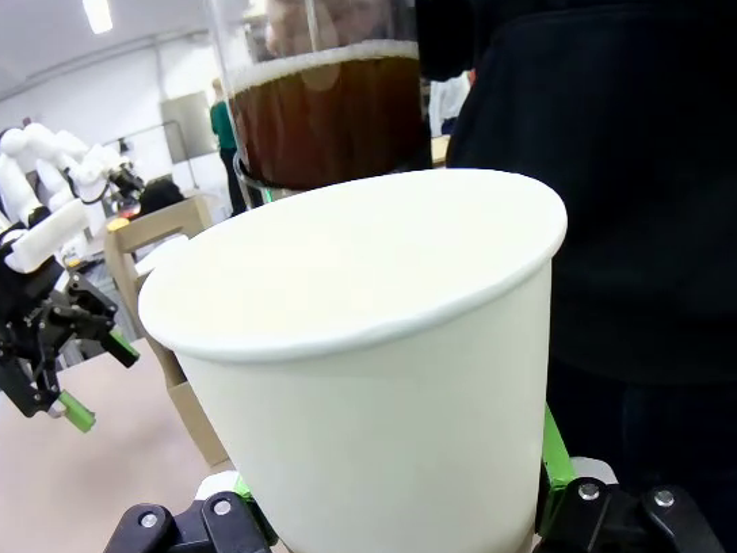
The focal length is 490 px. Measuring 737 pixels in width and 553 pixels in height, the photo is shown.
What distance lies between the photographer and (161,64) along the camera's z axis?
5505 mm

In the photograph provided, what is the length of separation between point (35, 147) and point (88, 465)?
1799 millimetres

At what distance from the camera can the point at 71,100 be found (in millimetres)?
5105

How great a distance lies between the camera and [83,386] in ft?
2.131

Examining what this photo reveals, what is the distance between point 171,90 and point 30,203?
458.2 centimetres

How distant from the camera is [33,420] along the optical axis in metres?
0.576

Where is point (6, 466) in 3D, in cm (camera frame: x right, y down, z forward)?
(-47.0, 23.5, 47.7)

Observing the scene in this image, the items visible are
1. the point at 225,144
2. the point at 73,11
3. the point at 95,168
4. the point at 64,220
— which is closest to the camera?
the point at 64,220

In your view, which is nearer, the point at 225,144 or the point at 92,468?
the point at 92,468

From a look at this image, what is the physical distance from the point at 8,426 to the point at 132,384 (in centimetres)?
22.8

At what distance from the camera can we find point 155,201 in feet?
6.103

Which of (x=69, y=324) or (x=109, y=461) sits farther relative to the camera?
(x=109, y=461)

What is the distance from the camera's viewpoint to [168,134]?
5661 mm

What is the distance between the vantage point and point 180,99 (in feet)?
18.528

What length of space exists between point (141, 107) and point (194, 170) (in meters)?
1.094

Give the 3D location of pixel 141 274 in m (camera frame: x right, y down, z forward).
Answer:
(-0.221, -0.004, 0.447)

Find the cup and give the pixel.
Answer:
[367, 397]

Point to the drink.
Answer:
(320, 113)

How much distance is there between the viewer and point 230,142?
14.295ft
